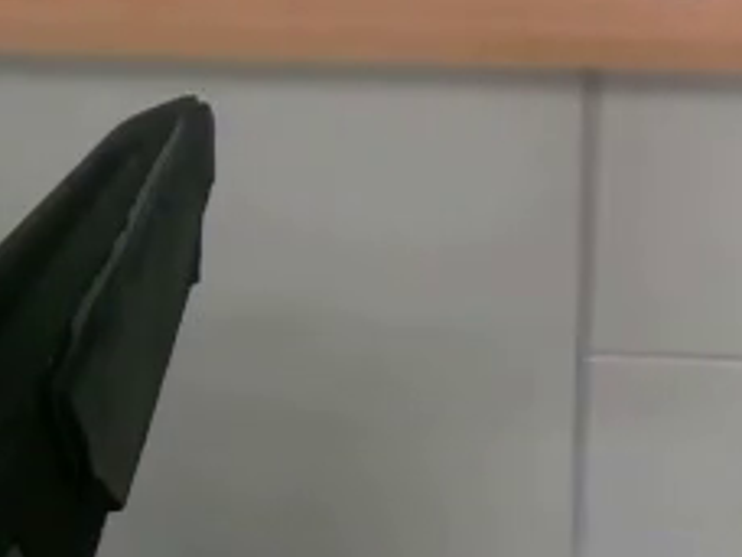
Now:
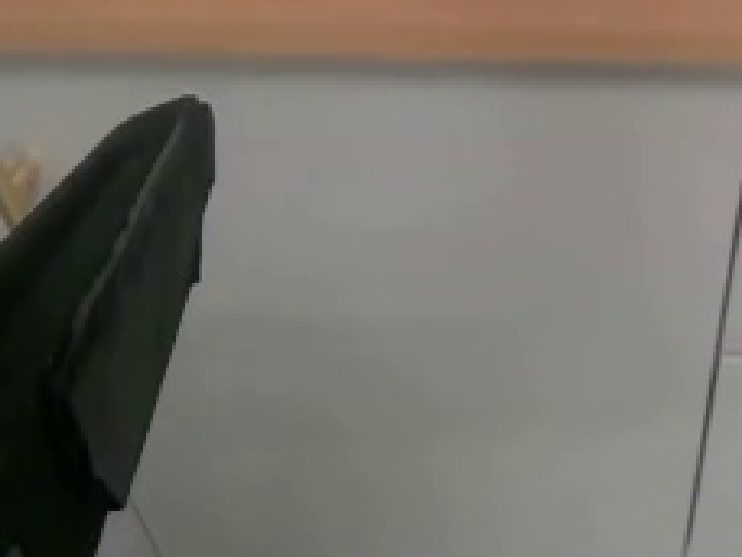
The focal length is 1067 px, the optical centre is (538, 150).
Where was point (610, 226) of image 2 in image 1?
[461, 225]
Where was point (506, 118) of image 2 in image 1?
[345, 119]
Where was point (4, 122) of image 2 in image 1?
out of view
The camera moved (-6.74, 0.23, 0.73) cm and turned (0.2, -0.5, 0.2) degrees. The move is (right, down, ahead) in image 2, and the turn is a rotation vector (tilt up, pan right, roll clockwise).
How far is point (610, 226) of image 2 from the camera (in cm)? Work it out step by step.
Same point in image 1: (461, 225)
Lens distortion: small
Corrected for the turn = (461, 225) rotated by (-0.2, 0.5, -0.2) degrees = (471, 229)
Disparity in x = 471 - 610 = -139 px
Pixels from centre = 471 - 538 = -67 px
Depth = (focal length · move right - pixels from centre · move ahead) / disparity = (1067 · (-6.74) - (-67) · 0.73) / (-139) = (-7191.58 - (-48.91)) / (-139) = -7142.67 / (-139) = 51.4 cm
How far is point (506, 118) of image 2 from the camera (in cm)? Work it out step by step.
Same point in image 1: (345, 119)
Lens distortion: small
Corrected for the turn = (345, 119) rotated by (-0.2, 0.5, -0.2) degrees = (355, 123)
Disparity in x = 355 - 506 = -151 px
Pixels from centre = 355 - 538 = -183 px
Depth = (focal length · move right - pixels from centre · move ahead) / disparity = (1067 · (-6.74) - (-183) · 0.73) / (-151) = (-7191.58 - (-133.59)) / (-151) = -7057.99 / (-151) = 46.7 cm
